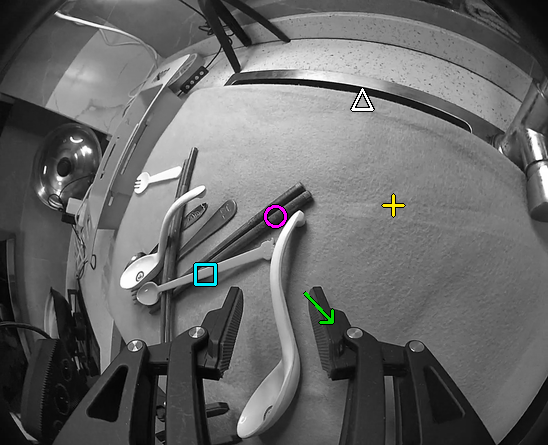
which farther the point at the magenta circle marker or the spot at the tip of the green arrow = point at the magenta circle marker
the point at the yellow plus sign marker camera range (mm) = 114
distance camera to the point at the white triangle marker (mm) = 130
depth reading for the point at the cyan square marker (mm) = 162
